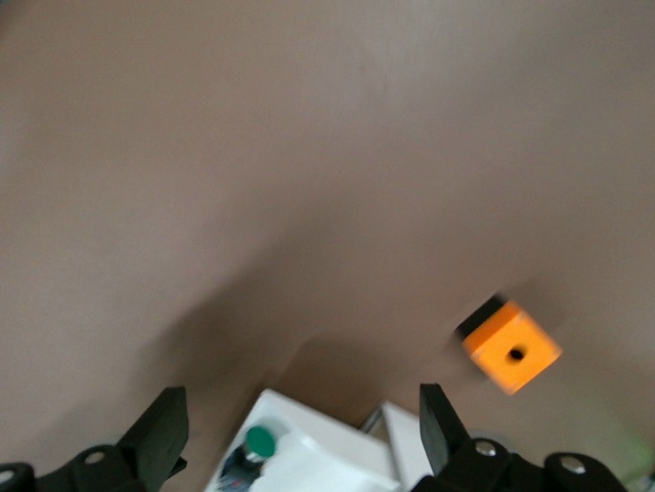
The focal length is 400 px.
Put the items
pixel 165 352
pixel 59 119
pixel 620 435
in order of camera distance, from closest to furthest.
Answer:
pixel 59 119 → pixel 165 352 → pixel 620 435

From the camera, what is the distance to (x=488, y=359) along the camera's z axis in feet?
1.49

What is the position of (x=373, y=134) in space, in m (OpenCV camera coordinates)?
(0.049, -0.128, 0.448)

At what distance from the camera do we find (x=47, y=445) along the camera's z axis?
1.809 ft

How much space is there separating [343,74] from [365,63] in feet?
0.09

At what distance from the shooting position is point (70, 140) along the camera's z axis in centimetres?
44.7

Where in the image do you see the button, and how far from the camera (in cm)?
(260, 443), 46.7 cm

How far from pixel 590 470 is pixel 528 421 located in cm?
54.2

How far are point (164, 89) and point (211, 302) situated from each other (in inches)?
10.03

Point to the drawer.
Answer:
(328, 451)

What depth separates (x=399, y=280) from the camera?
1.623 feet

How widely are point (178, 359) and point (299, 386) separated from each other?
0.16m

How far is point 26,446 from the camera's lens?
21.70 inches

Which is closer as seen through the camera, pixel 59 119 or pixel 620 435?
pixel 59 119

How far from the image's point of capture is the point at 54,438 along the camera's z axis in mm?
548

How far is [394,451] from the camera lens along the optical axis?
1.486ft

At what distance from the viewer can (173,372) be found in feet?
1.72

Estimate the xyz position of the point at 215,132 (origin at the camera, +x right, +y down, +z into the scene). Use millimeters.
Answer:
(-129, -130, 446)

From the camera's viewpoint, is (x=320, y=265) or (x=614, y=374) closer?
(x=320, y=265)
